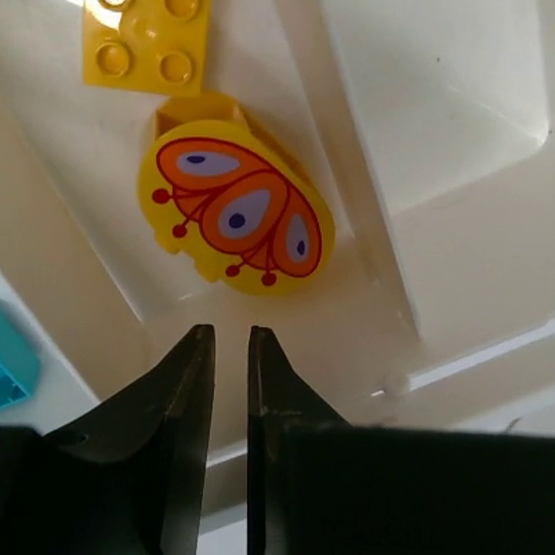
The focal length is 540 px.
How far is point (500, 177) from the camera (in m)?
0.190
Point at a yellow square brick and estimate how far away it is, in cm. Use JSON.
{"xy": [148, 35], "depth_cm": 14.6}
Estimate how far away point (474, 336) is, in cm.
14.7
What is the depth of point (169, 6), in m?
0.143
